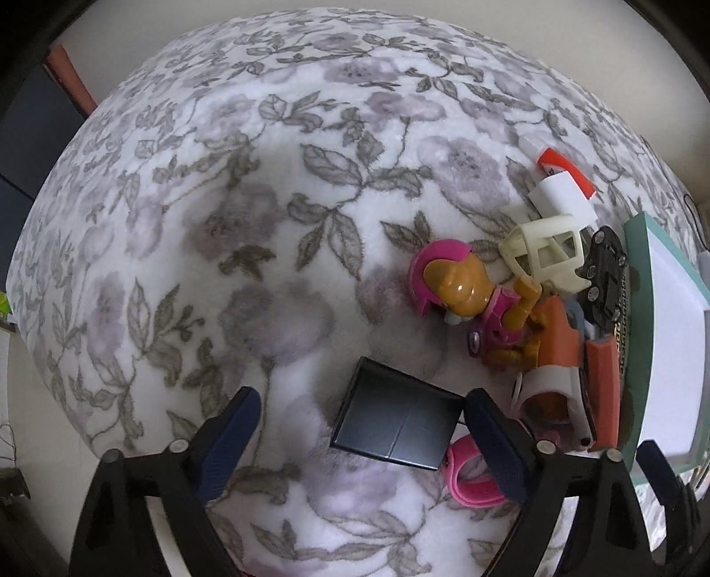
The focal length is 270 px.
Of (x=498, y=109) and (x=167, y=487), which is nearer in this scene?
(x=167, y=487)

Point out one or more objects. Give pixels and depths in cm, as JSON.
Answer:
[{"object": "floral blanket", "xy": [222, 222], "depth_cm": 15.3}]

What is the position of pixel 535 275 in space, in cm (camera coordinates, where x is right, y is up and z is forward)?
(9.6, 2.0, 12.5)

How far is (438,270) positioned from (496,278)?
2.46 inches

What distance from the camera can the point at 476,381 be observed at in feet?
0.445

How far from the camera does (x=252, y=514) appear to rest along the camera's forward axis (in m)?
0.117

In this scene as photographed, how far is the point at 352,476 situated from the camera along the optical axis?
125 mm

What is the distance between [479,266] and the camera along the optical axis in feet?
0.375

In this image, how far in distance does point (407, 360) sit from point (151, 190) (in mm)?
236

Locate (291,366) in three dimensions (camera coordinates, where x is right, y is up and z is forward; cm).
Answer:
(-3.5, -2.8, 13.6)

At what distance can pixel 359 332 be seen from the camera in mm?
140

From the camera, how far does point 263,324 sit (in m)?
0.140

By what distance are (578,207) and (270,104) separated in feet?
0.836

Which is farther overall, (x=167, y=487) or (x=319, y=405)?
(x=319, y=405)

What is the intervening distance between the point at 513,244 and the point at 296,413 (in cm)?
15.6

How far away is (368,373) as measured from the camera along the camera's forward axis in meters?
0.108

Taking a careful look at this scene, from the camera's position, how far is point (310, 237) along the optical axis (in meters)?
0.150

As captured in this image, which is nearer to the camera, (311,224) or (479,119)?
(311,224)
